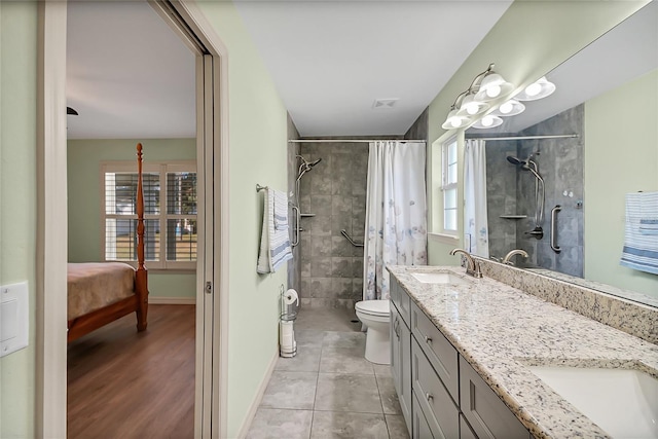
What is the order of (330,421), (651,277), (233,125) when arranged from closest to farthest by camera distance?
(651,277), (233,125), (330,421)

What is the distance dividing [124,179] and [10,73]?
14.6 feet

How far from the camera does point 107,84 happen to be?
257 centimetres

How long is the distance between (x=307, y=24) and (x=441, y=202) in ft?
6.49

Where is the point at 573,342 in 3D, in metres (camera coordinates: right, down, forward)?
(0.70, 0.36, 0.88)

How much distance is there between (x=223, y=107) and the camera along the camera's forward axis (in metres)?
1.38

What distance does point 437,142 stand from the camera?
9.39ft

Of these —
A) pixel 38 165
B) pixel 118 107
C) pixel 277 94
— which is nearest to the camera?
pixel 38 165

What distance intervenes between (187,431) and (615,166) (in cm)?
236

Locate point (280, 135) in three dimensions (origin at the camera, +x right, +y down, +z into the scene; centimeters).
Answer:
(-45, -78, 281)

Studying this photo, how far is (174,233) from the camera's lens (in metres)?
4.31

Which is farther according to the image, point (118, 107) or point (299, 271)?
point (299, 271)

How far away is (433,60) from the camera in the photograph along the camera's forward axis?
214 centimetres

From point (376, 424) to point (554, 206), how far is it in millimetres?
1519

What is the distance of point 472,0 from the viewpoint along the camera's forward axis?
1.56 metres

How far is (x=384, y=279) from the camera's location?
3.28 metres

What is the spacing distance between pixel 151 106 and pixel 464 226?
125 inches

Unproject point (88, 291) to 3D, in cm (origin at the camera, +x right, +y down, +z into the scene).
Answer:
(-215, 64, 271)

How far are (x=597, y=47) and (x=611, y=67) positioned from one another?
5.1 inches

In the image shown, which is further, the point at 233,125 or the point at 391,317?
the point at 391,317

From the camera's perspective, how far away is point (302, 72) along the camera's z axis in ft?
7.60

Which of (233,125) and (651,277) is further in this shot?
(233,125)

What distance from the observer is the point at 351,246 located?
4129 millimetres
